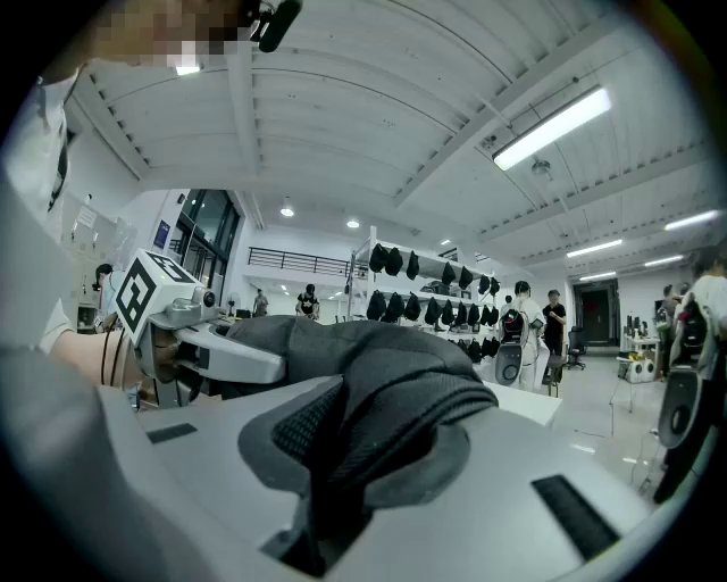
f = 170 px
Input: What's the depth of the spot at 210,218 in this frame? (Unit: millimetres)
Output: 3826 mm
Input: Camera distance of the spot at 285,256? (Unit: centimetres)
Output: 641.9 cm
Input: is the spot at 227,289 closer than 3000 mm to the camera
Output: no
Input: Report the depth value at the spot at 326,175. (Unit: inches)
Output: 76.5 in
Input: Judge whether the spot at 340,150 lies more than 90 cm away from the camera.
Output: yes
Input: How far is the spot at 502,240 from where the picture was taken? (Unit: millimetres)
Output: 2982 mm
